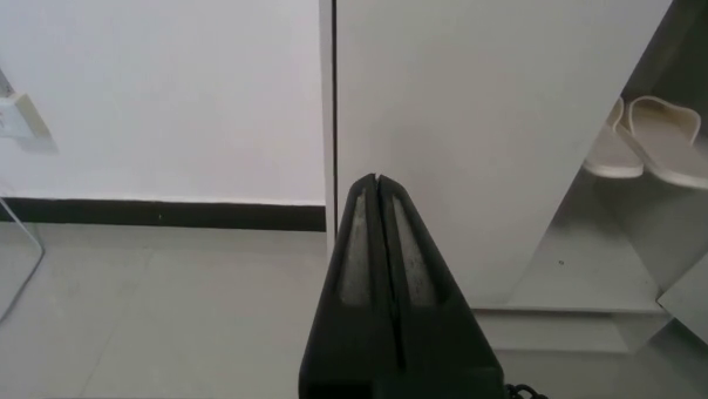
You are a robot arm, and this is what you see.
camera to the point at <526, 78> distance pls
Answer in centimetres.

34.9 centimetres

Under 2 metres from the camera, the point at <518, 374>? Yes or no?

Yes

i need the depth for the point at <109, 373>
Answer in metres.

0.657 metres

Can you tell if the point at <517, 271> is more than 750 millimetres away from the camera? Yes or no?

No

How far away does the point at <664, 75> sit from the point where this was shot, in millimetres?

641 millimetres

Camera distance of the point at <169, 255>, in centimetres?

84.6 centimetres

